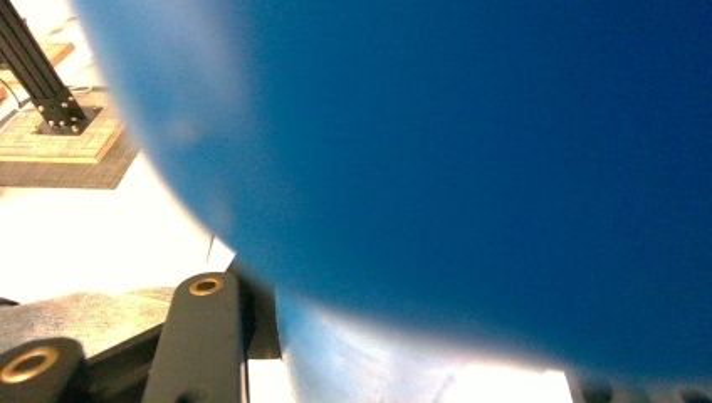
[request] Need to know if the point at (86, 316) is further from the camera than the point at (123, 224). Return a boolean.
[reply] false
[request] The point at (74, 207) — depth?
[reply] Approximately 1.042 m.
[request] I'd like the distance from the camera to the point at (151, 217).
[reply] Looks like 1.027 m.
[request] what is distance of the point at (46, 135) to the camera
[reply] That's 1.227 m.
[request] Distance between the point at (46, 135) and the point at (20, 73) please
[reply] About 0.209 m.
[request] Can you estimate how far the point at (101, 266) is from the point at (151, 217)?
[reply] Just about 0.178 m.
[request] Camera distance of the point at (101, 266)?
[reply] Roughly 0.909 m from the viewpoint.
